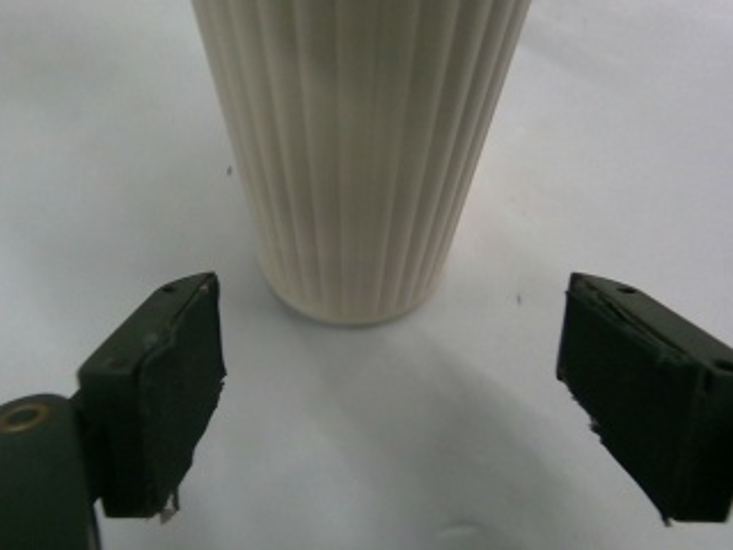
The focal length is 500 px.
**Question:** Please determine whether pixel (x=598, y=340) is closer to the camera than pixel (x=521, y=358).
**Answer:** Yes.

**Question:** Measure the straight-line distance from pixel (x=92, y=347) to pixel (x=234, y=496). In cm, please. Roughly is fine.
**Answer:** 6 cm.

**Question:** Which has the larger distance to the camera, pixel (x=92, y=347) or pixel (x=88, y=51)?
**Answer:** Pixel (x=88, y=51).

